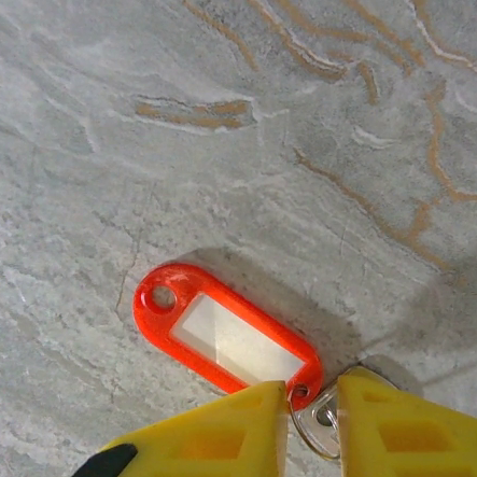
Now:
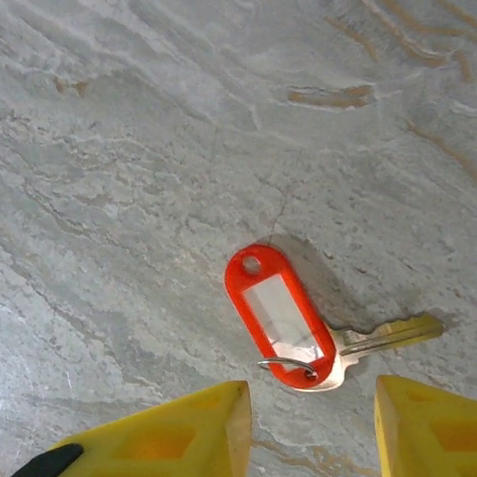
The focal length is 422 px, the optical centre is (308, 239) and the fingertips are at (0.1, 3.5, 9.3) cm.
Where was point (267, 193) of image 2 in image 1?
[113, 237]
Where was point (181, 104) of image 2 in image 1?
out of view
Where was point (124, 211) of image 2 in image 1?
out of view
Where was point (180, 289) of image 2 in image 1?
out of view
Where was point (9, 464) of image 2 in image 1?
out of view
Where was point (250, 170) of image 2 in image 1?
[87, 207]
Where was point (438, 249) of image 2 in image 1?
[336, 310]
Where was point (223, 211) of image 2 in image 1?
[52, 259]
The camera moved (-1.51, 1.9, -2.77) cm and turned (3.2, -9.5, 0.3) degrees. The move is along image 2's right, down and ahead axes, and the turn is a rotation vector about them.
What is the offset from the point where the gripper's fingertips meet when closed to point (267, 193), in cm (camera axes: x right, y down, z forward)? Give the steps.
In image 1: (113, 237)
Lens distortion: small
With the camera's turn undone = (113, 237) rotated by (-3.2, 9.5, -0.3) degrees = (192, 261)
Shift in x = 192 − 267 = -75 px
Pixels from centre = 192 − 308 = -116 px
Depth = (focal length × move right − pixels from centre × move ahead) / shift = (422 × (-1.51) − (-116) × (-2.77)) / (-75) = (-637.22 − 321.32) / (-75) = -958.54 / (-75) = 12.8 cm
Right of the camera = (x − centre x) × depth / focal length = (267 − 308) × 12.8 / 422 = -1.2 cm
Down from the camera = (y − centre y) × depth / focal length = (193 − 239) × 12.8 / 422 = -1.4 cm
Offset = (right, down, depth) − fingertips = (-1.2, -1.4, 12.8) − (0.1, 3.5, 9.3) = (-1.3, -4.9, 3.5) cm
Between the fingers? no
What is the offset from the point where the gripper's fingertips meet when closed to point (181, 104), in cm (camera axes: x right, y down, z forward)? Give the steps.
In image 1: out of view, so can't triangulate
Estimated depth ≈ 12.5 cm
Right of the camera = (x − centre x) × depth / focal length = (181 − 308) × 12.5 / 422 = -3.8 cm
Down from the camera = (y − centre y) × depth / focal length = (104 − 239) × 12.5 / 422 = -4.0 cm
Offset = (right, down, depth) − fingertips = (-3.8, -4.0, 12.5) − (0.1, 3.5, 9.3) = (-3.9, -7.5, 3.2) cm
Between the fingers? no
